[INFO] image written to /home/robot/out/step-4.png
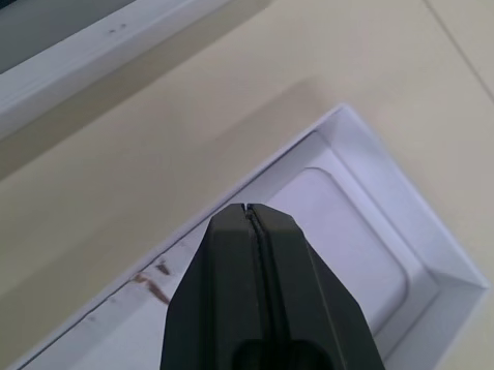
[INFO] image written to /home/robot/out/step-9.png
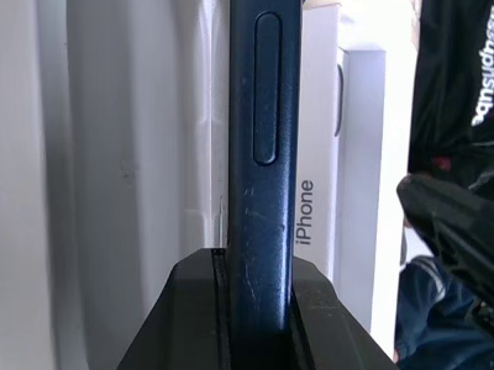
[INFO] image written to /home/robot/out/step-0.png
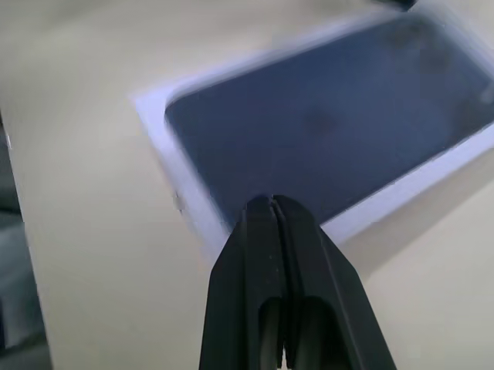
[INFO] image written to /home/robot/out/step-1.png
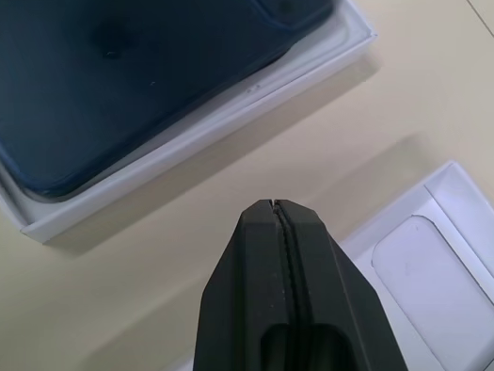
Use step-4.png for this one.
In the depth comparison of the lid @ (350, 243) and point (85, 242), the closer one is point (85, 242).
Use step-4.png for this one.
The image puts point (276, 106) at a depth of 18 centimeters.
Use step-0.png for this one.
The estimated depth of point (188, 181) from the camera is 11 centimeters.
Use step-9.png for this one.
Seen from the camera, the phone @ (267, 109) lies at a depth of 7 centimeters.
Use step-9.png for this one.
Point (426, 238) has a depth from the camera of 21 centimeters.
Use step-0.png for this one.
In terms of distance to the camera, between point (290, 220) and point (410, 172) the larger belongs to point (410, 172).
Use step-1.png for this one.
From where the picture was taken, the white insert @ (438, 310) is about 16 centimeters away.
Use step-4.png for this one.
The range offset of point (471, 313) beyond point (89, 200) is 4 centimeters.
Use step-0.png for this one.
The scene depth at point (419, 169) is 13 centimeters.
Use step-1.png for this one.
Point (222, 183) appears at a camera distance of 16 centimeters.
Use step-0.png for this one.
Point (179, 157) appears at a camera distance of 11 centimeters.
